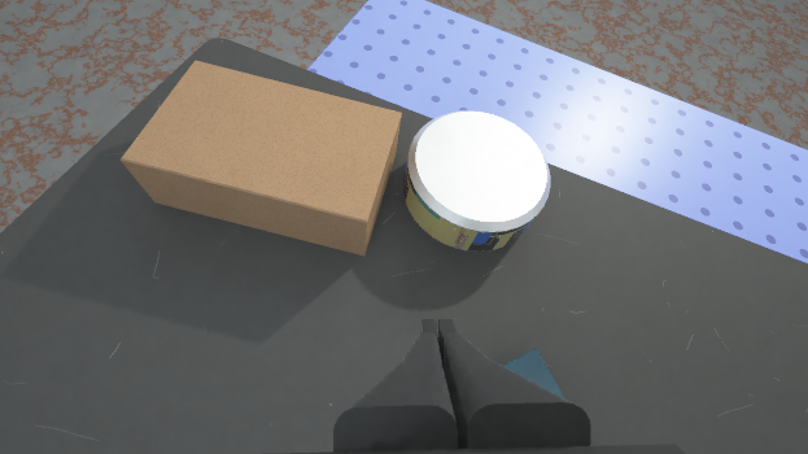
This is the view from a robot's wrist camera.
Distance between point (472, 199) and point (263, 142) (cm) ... 11.4 cm
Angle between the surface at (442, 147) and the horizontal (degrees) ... 0°
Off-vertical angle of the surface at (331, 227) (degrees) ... 0°
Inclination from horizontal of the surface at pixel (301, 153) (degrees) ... 0°
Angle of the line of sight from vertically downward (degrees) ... 27°
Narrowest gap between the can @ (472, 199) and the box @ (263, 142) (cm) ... 0.9 cm
